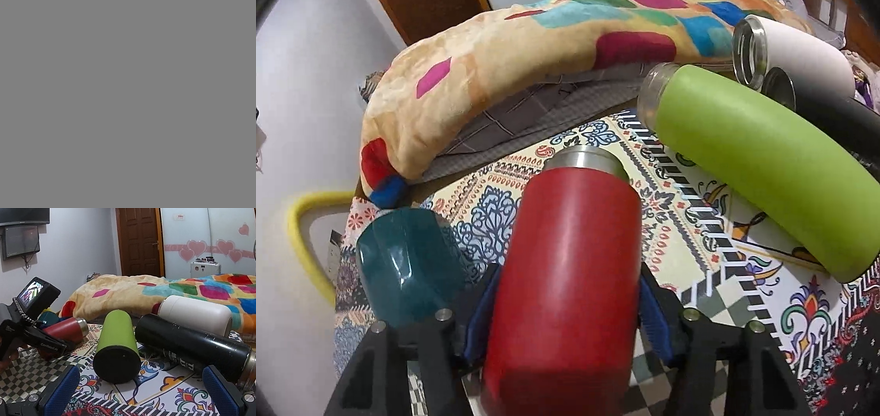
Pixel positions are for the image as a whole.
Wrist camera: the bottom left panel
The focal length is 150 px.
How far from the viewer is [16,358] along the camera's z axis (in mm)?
198

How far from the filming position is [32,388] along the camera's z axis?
0.18 m

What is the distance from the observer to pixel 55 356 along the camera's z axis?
28.0 centimetres

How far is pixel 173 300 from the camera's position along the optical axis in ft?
0.91

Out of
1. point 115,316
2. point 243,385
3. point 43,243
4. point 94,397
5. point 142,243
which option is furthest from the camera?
point 142,243

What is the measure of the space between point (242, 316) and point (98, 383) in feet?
1.91

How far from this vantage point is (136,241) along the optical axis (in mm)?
2584

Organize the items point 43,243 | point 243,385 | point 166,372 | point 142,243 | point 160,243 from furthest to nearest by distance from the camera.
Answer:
point 142,243, point 160,243, point 43,243, point 166,372, point 243,385

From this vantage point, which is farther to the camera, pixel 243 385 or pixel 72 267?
pixel 72 267

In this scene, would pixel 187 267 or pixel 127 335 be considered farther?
pixel 187 267

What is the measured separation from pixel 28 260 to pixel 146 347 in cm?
141.7

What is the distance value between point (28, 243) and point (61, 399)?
4.791 feet

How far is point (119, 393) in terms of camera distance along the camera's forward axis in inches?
6.85

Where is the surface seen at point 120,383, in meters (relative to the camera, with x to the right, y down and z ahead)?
(-0.012, 0.101, 0.191)

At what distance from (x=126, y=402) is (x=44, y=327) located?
0.25 metres

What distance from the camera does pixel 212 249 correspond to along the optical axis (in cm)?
165.0

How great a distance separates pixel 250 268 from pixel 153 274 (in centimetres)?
173.1

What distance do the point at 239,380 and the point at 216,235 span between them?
6.982ft

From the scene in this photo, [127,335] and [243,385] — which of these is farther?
[127,335]

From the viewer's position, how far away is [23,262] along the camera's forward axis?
1063 mm

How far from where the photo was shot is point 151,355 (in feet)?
0.81

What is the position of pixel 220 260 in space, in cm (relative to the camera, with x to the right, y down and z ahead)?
(125.4, -75.6, 165.9)

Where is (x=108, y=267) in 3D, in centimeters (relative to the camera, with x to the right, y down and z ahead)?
(-36.5, -82.0, 259.5)
